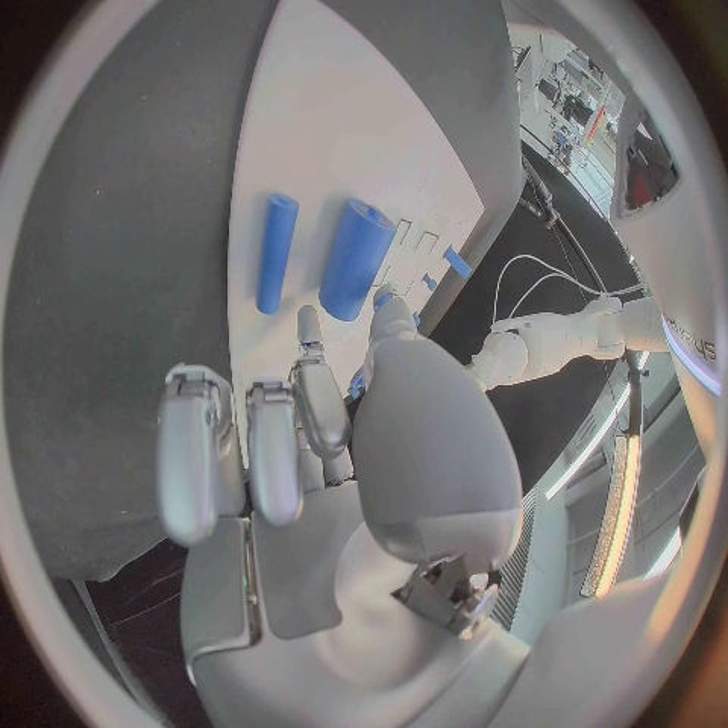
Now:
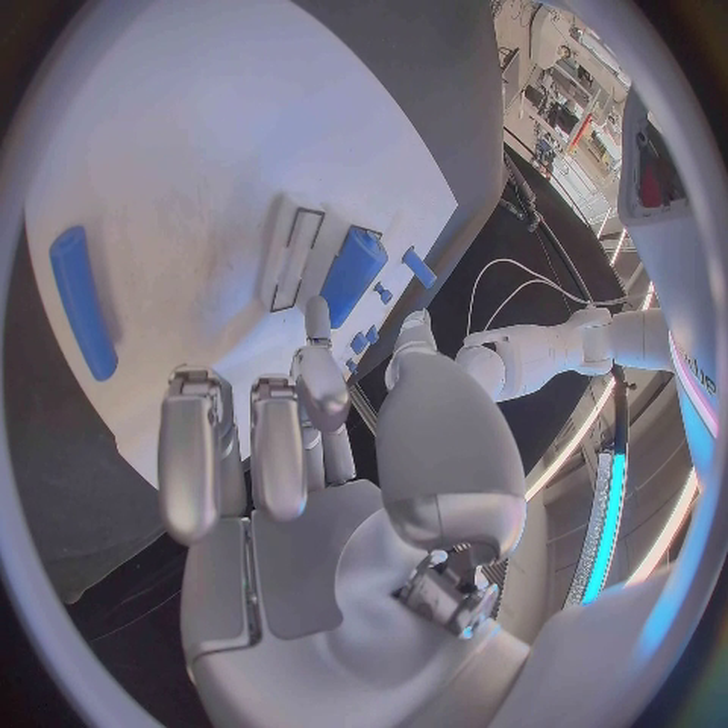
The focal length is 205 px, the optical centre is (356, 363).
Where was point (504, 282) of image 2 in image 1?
[525, 276]
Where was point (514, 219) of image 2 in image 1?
[533, 217]
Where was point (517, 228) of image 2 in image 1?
[536, 226]
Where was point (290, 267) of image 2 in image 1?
[389, 252]
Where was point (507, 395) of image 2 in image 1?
[529, 375]
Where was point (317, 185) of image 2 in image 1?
[407, 199]
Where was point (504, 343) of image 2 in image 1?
[526, 329]
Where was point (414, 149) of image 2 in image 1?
[460, 172]
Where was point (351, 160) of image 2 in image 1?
[426, 183]
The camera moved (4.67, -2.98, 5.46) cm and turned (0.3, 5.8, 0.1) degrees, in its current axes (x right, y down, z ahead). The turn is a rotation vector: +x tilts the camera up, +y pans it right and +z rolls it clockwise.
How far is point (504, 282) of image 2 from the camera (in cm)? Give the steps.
Match in image 1: (525, 276)
Lens distortion: too large to triangulate
Estimated depth ≈ 55.9 cm
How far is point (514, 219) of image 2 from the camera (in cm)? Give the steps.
Match in image 1: (533, 217)
Lens distortion: too large to triangulate
Estimated depth ≈ 48.9 cm
